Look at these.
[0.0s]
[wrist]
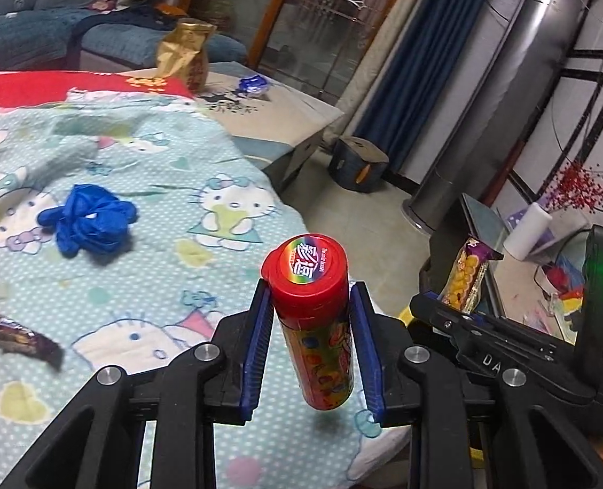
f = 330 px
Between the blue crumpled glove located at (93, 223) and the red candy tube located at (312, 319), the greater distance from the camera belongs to the blue crumpled glove.
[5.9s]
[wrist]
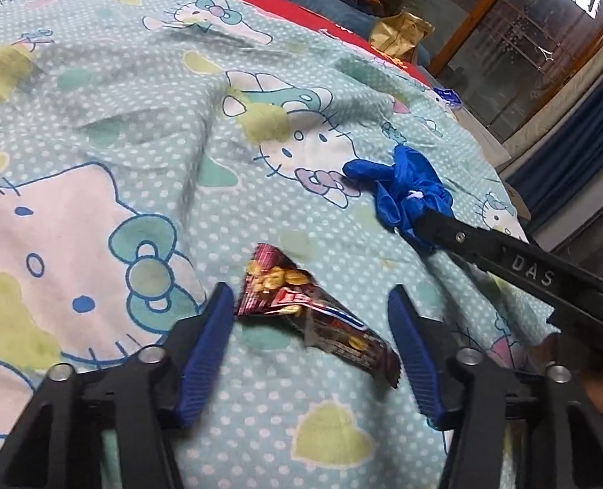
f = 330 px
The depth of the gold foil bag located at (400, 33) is 0.809 m.
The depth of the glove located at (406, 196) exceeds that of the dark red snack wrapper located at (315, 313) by 0.076 m.
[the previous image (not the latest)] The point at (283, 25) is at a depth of 2.072 m.
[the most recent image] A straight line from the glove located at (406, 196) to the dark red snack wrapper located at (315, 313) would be 0.112 m long.
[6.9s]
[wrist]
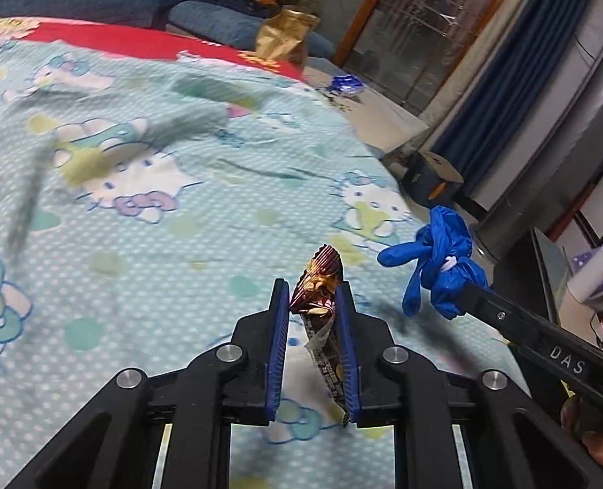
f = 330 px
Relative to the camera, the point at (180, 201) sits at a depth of 0.221 m.
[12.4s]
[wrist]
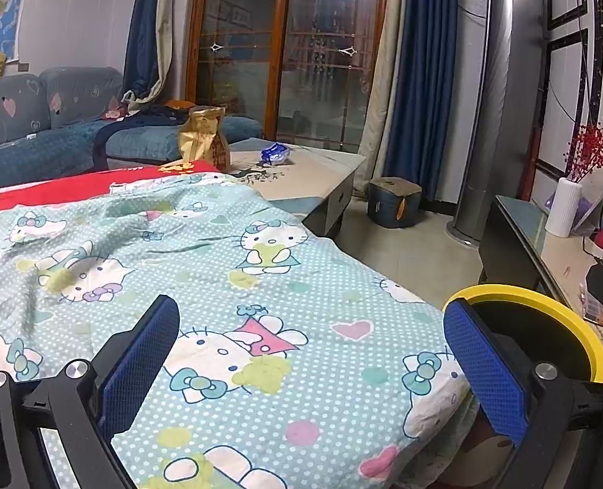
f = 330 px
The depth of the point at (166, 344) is 0.099 m.
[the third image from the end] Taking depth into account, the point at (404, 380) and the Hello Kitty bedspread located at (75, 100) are 0.215 m apart.
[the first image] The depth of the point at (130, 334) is 0.195 m.
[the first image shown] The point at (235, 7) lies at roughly 2.042 m from the camera.
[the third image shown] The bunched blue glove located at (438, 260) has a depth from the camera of 0.192 m.
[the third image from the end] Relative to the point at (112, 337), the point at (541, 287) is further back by 0.026 m.
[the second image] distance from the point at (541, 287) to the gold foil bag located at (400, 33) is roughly 0.972 m
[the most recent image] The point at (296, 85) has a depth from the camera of 2.386 m.
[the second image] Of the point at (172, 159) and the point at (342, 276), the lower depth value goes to the point at (172, 159).
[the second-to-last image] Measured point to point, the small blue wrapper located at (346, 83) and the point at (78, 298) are 1.261 m apart.
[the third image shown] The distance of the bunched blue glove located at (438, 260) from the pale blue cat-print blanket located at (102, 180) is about 0.232 m.
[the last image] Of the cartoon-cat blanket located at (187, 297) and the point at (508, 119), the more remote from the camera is the point at (508, 119).
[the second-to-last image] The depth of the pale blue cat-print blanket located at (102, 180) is 0.197 m.
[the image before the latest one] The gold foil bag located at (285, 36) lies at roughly 0.862 m from the camera.
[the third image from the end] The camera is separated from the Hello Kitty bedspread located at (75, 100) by 0.129 m.
